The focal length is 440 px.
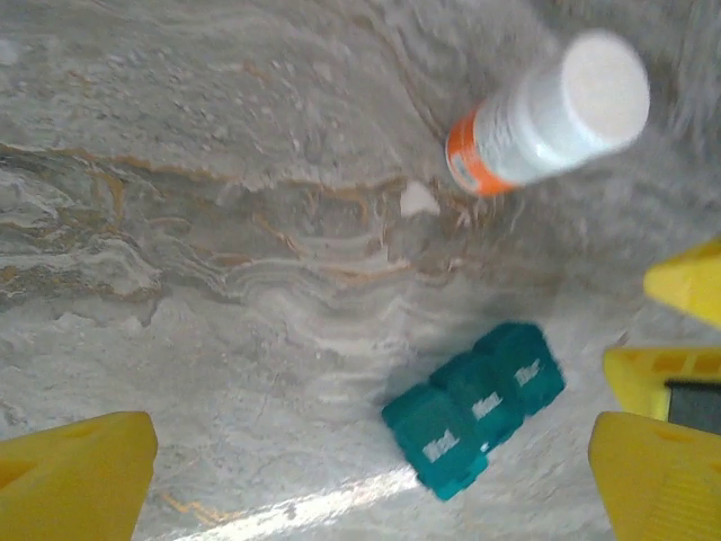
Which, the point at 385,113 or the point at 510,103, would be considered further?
the point at 385,113

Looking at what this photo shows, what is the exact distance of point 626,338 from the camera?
26.0 cm

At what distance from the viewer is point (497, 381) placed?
203mm

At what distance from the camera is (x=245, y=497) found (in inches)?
7.37

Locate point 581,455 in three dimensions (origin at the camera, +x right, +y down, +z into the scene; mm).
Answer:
(121, 103, 245)

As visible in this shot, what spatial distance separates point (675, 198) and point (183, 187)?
29.0 cm

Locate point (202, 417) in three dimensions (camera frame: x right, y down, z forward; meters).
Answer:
(-0.068, 0.061, 0.183)

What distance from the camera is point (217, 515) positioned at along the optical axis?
18.3 centimetres

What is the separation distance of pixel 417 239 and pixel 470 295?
0.134 feet

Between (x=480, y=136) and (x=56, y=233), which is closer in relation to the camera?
(x=56, y=233)

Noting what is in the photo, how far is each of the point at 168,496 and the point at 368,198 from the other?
6.06 inches

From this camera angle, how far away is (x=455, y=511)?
21.8 centimetres

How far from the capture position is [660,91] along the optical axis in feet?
0.917

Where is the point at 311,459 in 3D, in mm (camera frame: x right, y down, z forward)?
(-24, 84, 197)

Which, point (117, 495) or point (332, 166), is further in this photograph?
point (332, 166)

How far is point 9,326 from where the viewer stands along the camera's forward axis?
0.163 meters

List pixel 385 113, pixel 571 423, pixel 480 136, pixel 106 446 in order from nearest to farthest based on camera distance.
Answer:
pixel 106 446 < pixel 480 136 < pixel 385 113 < pixel 571 423

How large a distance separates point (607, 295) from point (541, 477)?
0.109 metres

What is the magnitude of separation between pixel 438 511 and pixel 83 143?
0.748 ft

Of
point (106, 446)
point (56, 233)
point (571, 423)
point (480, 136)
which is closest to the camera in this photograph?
point (106, 446)

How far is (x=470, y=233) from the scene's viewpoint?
0.229 metres

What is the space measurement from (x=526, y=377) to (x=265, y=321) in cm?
12.4

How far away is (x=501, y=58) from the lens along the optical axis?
0.241 m
